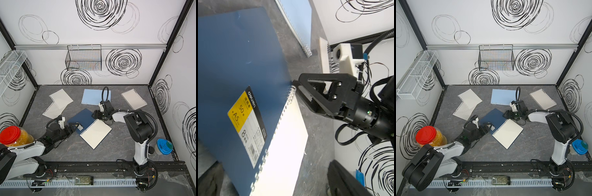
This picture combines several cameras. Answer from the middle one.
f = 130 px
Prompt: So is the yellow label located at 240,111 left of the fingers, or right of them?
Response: Left.

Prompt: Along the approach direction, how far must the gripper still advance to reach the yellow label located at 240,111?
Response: 6.4 centimetres.

